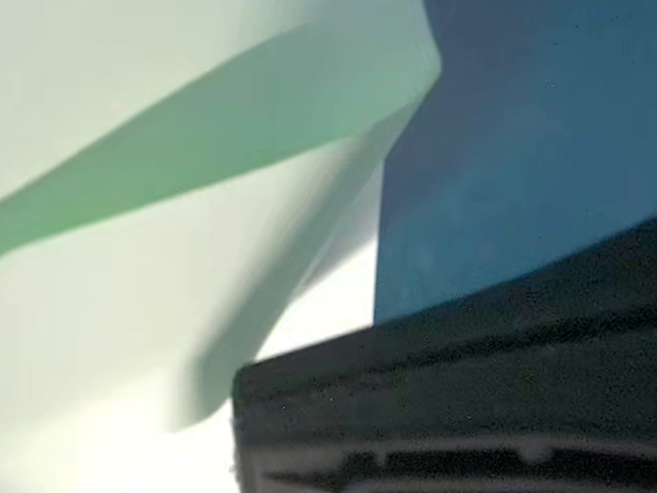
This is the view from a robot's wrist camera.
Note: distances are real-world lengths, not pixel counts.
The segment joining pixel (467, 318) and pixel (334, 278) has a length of 0.04 m.
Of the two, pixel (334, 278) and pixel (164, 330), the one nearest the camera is pixel (164, 330).
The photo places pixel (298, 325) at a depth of 0.12 m.
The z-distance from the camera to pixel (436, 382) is 0.09 m.
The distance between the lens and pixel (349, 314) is 0.14 m.
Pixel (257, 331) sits 0.11 m from the camera.
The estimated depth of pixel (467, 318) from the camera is 0.09 m.
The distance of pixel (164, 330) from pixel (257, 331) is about 0.02 m.
